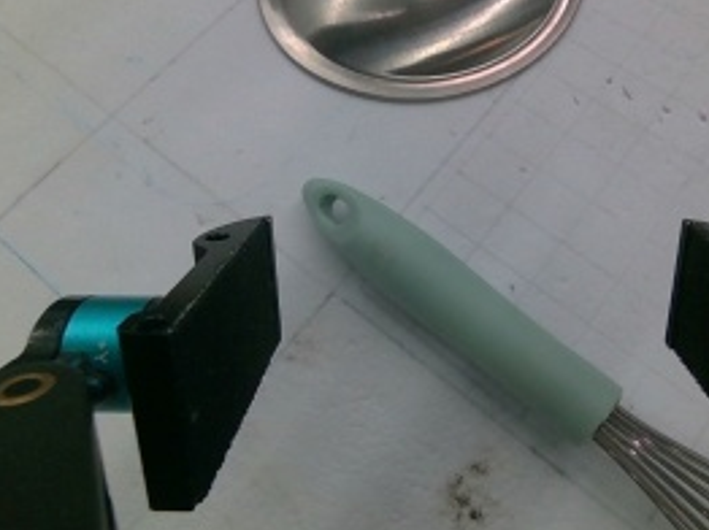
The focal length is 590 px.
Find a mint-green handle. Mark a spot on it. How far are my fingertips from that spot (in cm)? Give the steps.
Where the fingertips would meet: at (467, 266), depth ≈ 11.4 cm
Mint-green handle: at (407, 263), depth ≈ 19.2 cm
Ahead = object depth - fingertip depth = 19.2 - 11.4 = 7.8 cm
Right of the fingertips ≈ -1.3 cm
Down from the fingertips ≈ 0.4 cm
Distance = sqrt(ahead^2 + right^2 + down^2) = sqrt(7.8^2 + (-1.3)^2 + 0.4^2) = 7.9 cm
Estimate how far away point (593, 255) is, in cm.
21.1
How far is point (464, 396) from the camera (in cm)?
19.4
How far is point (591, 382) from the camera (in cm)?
17.5
